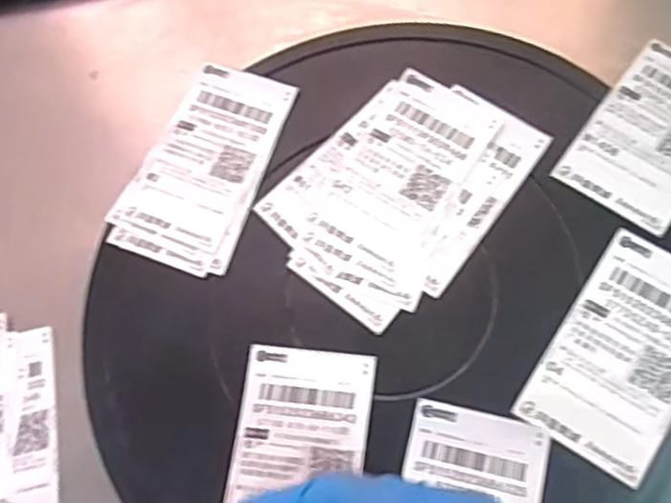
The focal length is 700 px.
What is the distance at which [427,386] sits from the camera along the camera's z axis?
40.7 centimetres

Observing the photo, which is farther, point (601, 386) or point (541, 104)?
point (541, 104)

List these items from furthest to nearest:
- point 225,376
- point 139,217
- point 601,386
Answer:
1. point 139,217
2. point 225,376
3. point 601,386

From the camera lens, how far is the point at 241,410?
0.425 metres

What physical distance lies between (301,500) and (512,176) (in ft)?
0.897

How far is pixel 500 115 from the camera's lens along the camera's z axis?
0.455m

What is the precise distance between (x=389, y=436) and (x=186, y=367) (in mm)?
135

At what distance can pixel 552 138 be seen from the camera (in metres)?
0.444

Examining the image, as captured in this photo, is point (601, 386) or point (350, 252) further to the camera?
point (350, 252)

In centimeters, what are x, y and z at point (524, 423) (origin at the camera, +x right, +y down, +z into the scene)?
(10.8, 9.8, 39.1)

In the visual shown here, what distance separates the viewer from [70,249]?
0.495 meters

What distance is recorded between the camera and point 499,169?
445 millimetres

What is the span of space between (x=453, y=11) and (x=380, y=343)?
0.846 feet

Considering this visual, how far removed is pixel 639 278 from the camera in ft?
1.332

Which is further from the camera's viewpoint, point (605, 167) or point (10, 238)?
point (10, 238)

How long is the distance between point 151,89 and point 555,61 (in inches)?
11.69

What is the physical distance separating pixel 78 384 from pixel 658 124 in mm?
413

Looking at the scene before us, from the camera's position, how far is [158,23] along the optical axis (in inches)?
22.03

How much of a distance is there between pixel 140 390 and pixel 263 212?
137 mm

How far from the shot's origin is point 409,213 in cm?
44.5

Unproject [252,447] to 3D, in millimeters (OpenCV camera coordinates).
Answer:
(-49, 116, 416)

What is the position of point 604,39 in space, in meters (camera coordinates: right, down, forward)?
(0.193, -0.152, 0.488)

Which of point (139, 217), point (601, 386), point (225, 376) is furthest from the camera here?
point (139, 217)
